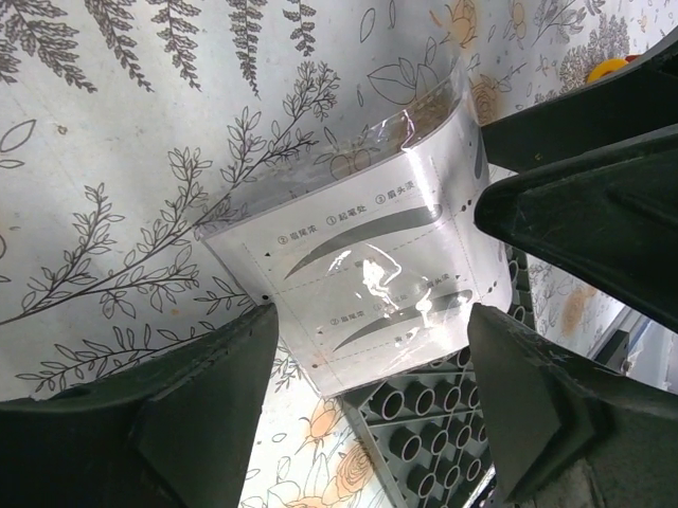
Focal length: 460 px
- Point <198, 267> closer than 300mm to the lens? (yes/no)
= yes
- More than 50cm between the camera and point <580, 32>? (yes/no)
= no
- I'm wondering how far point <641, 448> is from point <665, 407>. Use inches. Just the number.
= 0.5
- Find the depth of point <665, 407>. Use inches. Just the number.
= 2.4
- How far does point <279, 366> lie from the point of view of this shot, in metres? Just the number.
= 0.162
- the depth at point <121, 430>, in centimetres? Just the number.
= 6.3
